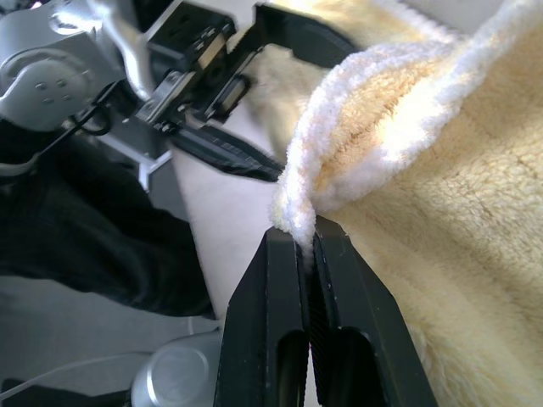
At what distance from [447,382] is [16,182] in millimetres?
376

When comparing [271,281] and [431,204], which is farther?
[431,204]

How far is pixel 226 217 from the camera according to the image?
22.3 cm

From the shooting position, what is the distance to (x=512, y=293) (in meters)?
0.09

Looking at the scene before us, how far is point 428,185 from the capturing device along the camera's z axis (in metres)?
0.10

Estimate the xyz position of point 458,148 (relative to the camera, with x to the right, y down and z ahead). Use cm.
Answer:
(5.6, -1.6, 9.8)

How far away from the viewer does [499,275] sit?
0.09m

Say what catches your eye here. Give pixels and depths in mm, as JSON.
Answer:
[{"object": "hem", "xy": [293, 221], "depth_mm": 80}]

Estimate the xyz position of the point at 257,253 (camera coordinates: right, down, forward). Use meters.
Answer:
(-0.002, 0.012, 0.077)

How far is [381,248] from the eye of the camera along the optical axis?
103mm

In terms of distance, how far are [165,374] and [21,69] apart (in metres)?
0.30

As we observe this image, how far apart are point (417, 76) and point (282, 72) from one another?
0.454 feet

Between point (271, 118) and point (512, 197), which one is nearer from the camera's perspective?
point (512, 197)

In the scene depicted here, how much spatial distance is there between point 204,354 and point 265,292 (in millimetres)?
350

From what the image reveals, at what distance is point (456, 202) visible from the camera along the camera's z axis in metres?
0.09

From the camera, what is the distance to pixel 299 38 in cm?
17.8

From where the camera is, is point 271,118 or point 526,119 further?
point 271,118

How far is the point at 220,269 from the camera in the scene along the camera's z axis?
0.21 metres
